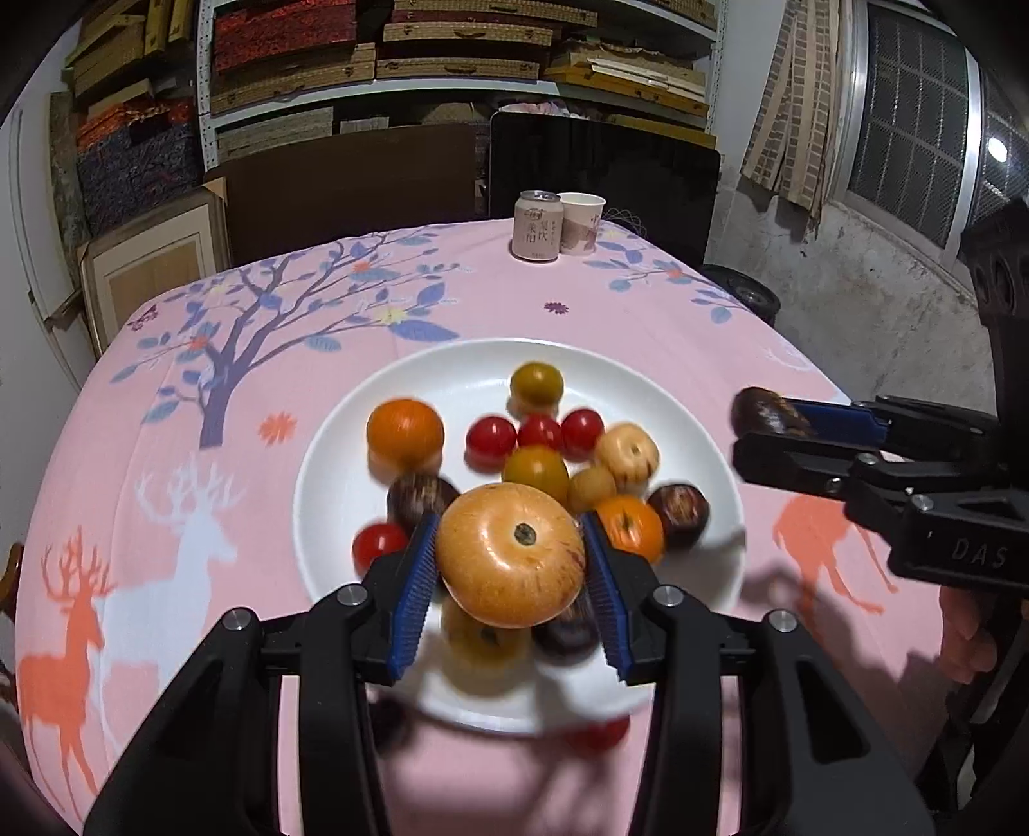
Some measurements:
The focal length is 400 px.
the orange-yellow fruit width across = 0.04 metres.
